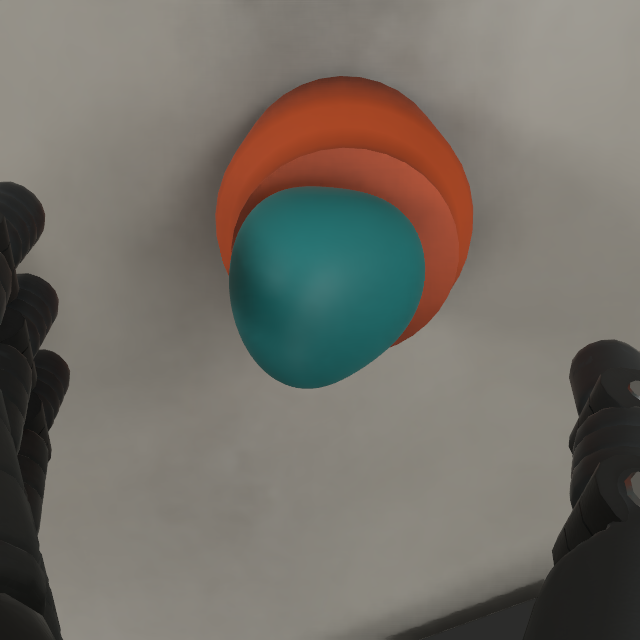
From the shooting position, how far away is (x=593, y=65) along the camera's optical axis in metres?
0.198

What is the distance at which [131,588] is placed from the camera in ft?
1.252

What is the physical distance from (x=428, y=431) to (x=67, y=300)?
0.664ft

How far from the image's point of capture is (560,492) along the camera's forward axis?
1.043 feet

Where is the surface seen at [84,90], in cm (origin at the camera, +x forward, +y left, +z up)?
(20.7, 9.3, 9.1)

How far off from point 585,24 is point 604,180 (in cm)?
6.1

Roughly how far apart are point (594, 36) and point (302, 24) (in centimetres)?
10.8

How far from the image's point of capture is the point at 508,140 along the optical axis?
21.3 centimetres

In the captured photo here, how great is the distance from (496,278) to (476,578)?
0.234 m

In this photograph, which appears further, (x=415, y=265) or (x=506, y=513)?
(x=506, y=513)

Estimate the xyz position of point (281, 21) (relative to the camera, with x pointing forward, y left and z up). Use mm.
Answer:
(193, 14, 110)

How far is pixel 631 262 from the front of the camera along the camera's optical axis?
9.40 inches

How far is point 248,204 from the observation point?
0.153m

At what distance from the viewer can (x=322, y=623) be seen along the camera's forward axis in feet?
1.308

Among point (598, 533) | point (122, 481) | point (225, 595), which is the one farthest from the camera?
point (225, 595)

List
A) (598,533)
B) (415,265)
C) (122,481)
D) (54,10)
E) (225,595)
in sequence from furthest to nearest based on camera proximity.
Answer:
(225,595)
(122,481)
(54,10)
(415,265)
(598,533)

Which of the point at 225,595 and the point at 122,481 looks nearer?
the point at 122,481

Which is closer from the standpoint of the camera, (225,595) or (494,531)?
(494,531)

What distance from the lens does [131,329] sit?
26.5 cm

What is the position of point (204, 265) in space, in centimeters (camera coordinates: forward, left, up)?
(24.5, 5.4, 2.6)

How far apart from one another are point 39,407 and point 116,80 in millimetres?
142

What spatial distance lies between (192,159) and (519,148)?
13.5 centimetres

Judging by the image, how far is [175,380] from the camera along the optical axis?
281mm
